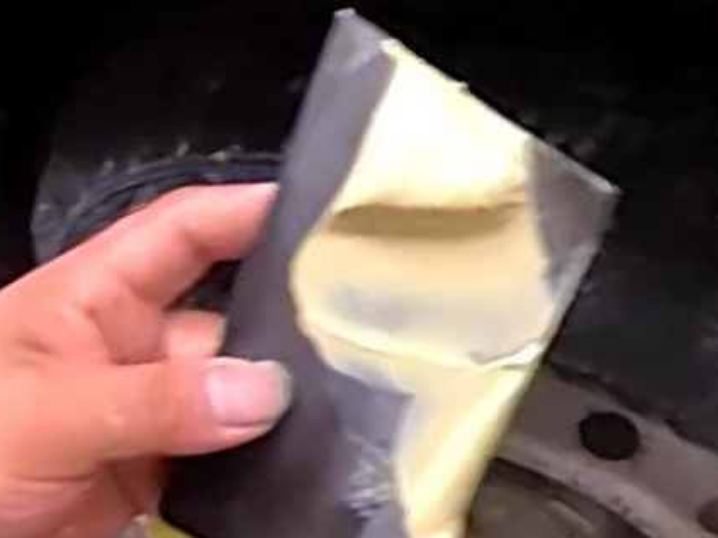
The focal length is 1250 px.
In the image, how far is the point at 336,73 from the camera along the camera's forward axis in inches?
11.60

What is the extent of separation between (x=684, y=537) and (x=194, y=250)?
0.337 m

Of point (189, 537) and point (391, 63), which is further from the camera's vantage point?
point (189, 537)

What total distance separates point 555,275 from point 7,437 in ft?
0.430

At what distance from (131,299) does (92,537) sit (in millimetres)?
71

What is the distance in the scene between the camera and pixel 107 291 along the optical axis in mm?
311

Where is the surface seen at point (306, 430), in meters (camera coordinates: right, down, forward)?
(-0.013, 0.040, 0.309)

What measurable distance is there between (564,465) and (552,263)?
0.292 m

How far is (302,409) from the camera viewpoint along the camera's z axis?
308 mm

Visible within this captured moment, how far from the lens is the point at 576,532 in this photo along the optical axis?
2.096 feet

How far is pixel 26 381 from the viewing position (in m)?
0.294

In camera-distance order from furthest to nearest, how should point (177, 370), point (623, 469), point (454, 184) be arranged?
point (623, 469) > point (177, 370) > point (454, 184)

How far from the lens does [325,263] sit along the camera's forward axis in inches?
11.85

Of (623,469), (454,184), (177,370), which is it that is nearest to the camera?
(454,184)

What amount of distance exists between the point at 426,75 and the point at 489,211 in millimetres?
34

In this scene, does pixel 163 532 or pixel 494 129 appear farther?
pixel 163 532

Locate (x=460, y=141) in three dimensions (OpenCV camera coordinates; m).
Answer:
(0.023, -0.028, 0.283)

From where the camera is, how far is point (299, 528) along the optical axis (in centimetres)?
31.6

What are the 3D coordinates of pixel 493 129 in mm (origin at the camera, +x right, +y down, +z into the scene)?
(30, -31, 284)

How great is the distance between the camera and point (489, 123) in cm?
28.4

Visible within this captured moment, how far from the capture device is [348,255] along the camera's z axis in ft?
0.981

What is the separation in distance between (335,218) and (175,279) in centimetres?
4.7

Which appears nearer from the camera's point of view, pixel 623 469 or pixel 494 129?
pixel 494 129
